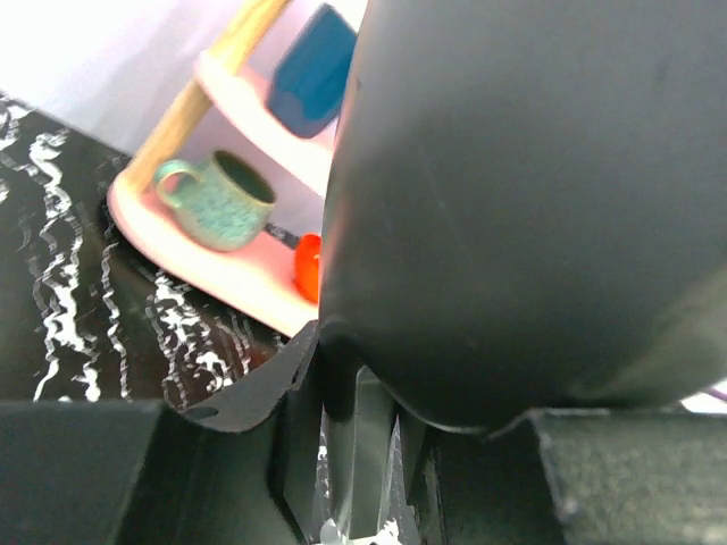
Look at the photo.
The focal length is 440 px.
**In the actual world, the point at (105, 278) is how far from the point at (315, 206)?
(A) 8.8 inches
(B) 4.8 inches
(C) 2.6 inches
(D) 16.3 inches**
(D)

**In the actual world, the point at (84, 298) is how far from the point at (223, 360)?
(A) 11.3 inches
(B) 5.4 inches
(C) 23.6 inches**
(B)

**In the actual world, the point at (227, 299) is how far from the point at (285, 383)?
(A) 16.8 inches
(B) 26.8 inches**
(A)

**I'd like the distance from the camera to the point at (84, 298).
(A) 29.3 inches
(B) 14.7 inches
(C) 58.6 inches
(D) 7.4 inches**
(B)

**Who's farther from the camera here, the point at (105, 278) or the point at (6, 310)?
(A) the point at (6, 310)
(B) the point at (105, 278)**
(B)

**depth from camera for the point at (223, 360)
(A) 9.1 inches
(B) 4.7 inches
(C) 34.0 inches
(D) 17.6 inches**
(D)

